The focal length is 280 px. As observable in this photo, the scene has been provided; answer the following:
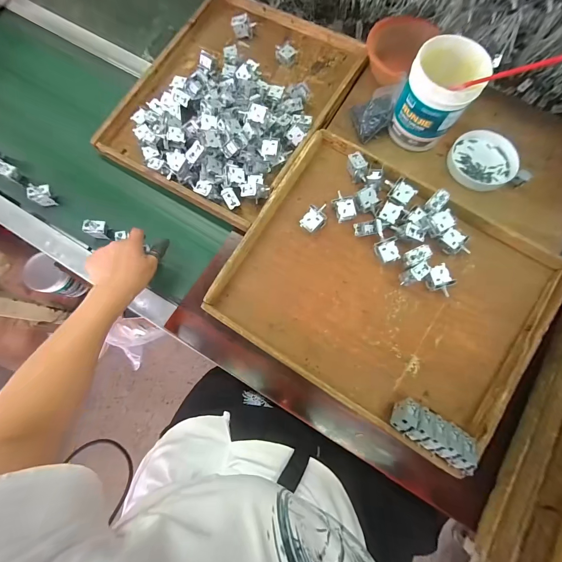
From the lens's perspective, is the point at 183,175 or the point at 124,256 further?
the point at 183,175

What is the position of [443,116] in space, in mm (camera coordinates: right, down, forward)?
(277, -280, 470)

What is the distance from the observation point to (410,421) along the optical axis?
414 millimetres

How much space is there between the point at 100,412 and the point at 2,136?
1.006 metres

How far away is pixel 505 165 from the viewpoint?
1.784ft

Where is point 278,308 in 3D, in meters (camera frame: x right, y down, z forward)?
(-0.005, 0.051, 0.516)

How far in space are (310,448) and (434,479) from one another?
0.249 meters

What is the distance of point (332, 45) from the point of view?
607 mm

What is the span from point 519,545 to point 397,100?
28.00 inches

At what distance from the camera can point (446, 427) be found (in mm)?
434

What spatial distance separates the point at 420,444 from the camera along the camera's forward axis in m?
0.423

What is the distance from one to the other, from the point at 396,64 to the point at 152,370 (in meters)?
1.300

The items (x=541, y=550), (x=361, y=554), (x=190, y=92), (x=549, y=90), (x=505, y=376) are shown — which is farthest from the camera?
(x=549, y=90)

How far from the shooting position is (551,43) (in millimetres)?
839

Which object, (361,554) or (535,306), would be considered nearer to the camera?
(361,554)

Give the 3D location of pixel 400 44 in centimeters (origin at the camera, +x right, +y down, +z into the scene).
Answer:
(31.3, -62.0, 72.2)

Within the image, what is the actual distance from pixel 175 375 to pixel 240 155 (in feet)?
3.170

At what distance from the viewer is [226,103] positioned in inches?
21.49

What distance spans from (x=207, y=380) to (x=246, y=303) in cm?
16.8

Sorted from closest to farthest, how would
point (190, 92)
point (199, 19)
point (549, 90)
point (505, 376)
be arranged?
1. point (505, 376)
2. point (190, 92)
3. point (199, 19)
4. point (549, 90)

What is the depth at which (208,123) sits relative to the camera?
0.520 meters

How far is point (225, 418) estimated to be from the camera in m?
0.411

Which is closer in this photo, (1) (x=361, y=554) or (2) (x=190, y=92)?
(1) (x=361, y=554)
